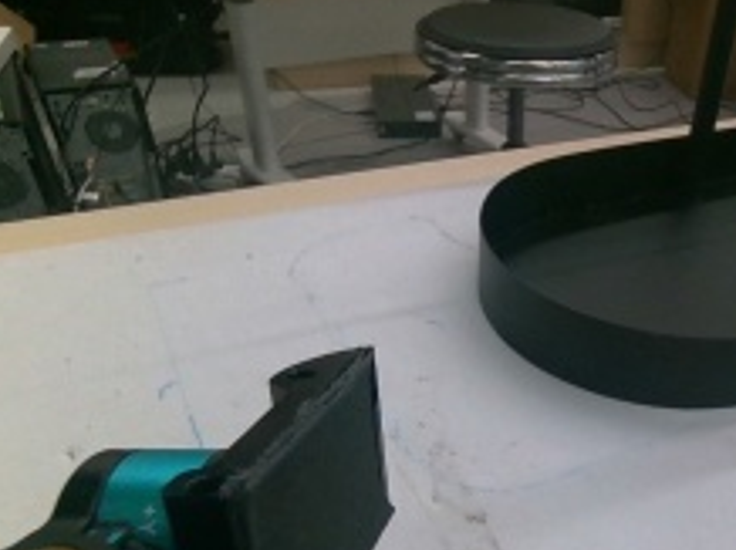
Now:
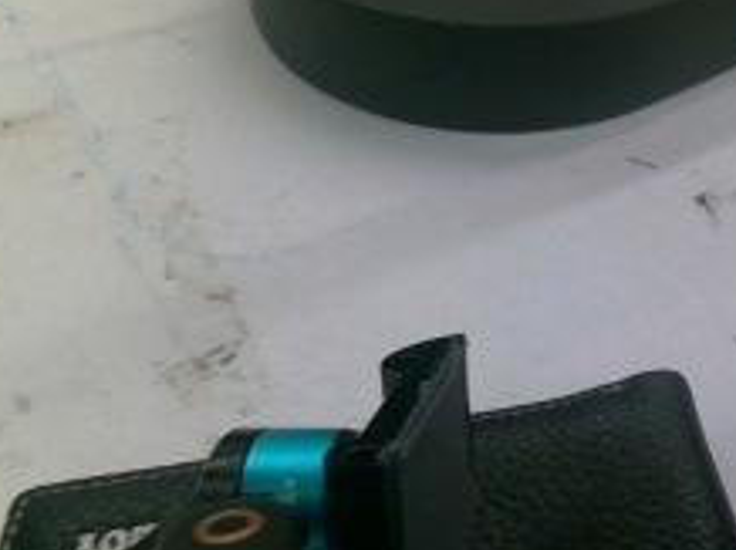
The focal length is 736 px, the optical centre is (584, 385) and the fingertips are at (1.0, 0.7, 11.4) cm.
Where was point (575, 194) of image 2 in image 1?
[734, 460]
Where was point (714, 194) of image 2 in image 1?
out of view
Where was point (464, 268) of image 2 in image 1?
[656, 510]
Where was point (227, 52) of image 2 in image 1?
[464, 331]
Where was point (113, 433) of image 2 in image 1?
out of view
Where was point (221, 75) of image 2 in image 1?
[460, 349]
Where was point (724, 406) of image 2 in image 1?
out of view
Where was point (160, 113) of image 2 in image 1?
[419, 373]
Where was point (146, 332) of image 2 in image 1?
[424, 542]
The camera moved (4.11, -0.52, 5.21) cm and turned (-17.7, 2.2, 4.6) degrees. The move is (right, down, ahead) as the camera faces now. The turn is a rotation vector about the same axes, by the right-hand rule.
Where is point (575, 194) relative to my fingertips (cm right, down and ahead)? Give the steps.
In image 1: (734, 460)
Lens distortion: small
Corrected for the turn = (734, 460) rotated by (17.7, -2.2, -4.6) degrees = (703, 219)
Parallax in x = 703 - 575 = 128 px
Pixels from centre = 703 - 584 = 119 px
Depth = (focal length * move right - pixels from centre * move ahead) / parallax = (736 * 4.11 - 119 * 5.21) / 128 = (3024.96 - 619.99) / 128 = 2404.97 / 128 = 18.8 cm
Right of the camera = (x - centre x) * depth / focal length = (575 - 584) * 18.8 / 736 = -0.2 cm
Down from the camera = (y - centre y) * depth / focal length = (194 - 385) * 18.8 / 736 = -4.9 cm
From the fingertips = (right, down, depth) - fingertips = (-0.2, -4.9, 18.8) - (1.0, 0.7, 11.4) = (-1.2, -5.6, 7.4) cm
If I closed now, would that point be between the fingertips? no
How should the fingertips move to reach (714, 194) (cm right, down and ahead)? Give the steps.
In image 1: out of view, so can't triangulate
Depth by eye ≈ 18.8 cm
Right of the camera = (x - centre x) * depth / focal length = (714 - 584) * 18.8 / 736 = 3.3 cm
Down from the camera = (y - centre y) * depth / focal length = (194 - 385) * 18.8 / 736 = -4.9 cm
From the fingertips = (right, down, depth) - fingertips = (3.3, -4.9, 18.8) - (1.0, 0.7, 11.4) = (2.3, -5.6, 7.4) cm
If I closed now, would that point be between the fingertips? no
